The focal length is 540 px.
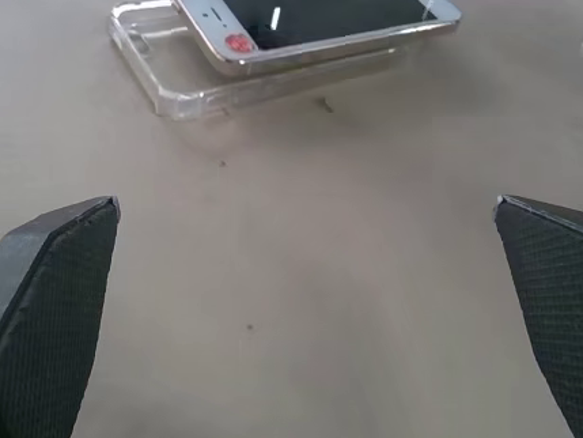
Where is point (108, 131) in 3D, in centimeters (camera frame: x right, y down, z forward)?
(-5.9, -2.8, 16.7)

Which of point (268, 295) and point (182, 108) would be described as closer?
point (268, 295)

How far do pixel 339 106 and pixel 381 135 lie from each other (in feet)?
0.06

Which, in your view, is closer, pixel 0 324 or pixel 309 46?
pixel 0 324

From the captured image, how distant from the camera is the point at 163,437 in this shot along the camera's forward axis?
0.11m

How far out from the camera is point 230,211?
6.21 inches

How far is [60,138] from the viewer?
0.16 m

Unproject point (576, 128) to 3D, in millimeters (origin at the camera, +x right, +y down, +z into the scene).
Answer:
(117, -37, 224)

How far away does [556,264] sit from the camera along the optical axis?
0.09m

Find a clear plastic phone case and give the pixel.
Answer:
(163, 75)

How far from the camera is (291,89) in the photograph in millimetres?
202

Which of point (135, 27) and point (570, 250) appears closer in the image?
point (570, 250)

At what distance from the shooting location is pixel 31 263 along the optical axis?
6.8 cm

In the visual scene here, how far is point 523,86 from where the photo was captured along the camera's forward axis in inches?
9.35

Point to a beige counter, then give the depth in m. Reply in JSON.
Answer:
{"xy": [367, 317], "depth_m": 0.145}

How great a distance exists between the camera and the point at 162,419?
0.361ft

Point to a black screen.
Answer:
(315, 10)

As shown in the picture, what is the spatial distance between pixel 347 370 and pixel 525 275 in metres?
0.05

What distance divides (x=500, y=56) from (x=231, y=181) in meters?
0.16

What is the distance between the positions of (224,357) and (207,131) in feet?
0.26
